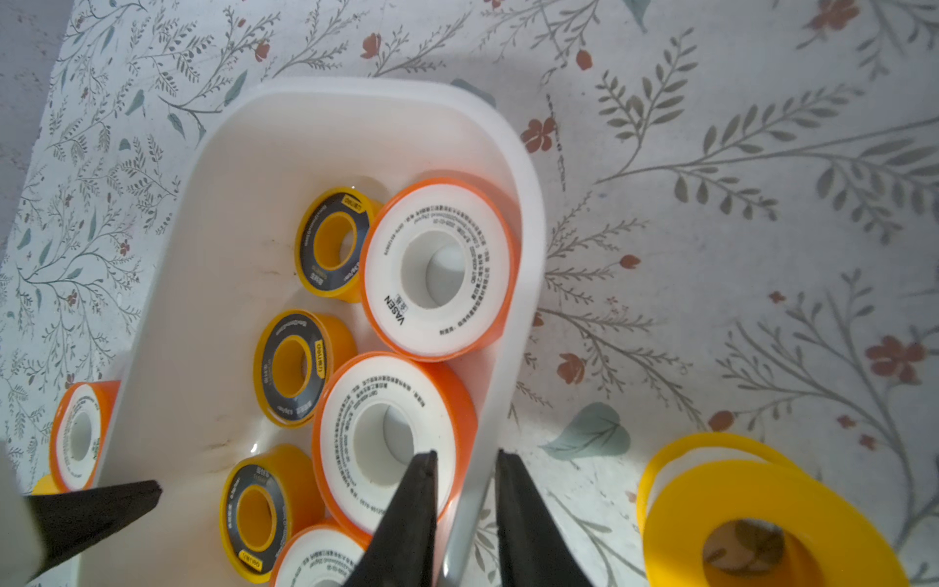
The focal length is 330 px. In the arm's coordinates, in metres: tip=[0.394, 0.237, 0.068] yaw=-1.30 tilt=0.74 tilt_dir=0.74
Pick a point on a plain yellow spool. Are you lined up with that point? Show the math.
Plain yellow spool: pixel (836, 553)
Where the gripper would land, going straight down: (467, 474)
Error right in the picture ≈ 0.090 m
Error up in the picture ≈ -0.015 m
Picture right, in the arm's axes = (cos(yaw), sin(yaw)) = (cos(-1.30), sin(-1.30)) = (0.267, -0.964)
Picture up, in the arm's axes = (-sin(yaw), cos(yaw)) = (0.964, 0.267)
Move = error right · picture right + error up · picture up = 0.090 · (0.267, -0.964) + (-0.015) · (0.964, 0.267) = (0.010, -0.091) m
New position = tip + move = (0.394, 0.237) + (0.010, -0.091) = (0.404, 0.146) m
Distance to move = √(0.010² + (-0.091)²) = 0.092 m
Lined up (within 0.02 m)? 0.092 ≥ 0.02, so no
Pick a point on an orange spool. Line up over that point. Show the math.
Orange spool: pixel (392, 400)
Where the gripper would land, going straight down: (467, 474)
Error right in the picture ≈ -0.046 m
Error up in the picture ≈ 0.015 m
Picture right, in the arm's axes = (cos(yaw), sin(yaw)) = (cos(-1.30), sin(-1.30)) = (0.267, -0.964)
Picture up, in the arm's axes = (-sin(yaw), cos(yaw)) = (0.964, 0.267)
Move = error right · picture right + error up · picture up = -0.046 · (0.267, -0.964) + 0.015 · (0.964, 0.267) = (0.002, 0.048) m
New position = tip + move = (0.394, 0.237) + (0.002, 0.048) = (0.396, 0.285) m
Distance to move = √(0.002² + 0.048²) = 0.048 m
Lined up already (within 0.02 m)? 0.048 ≥ 0.02, so no
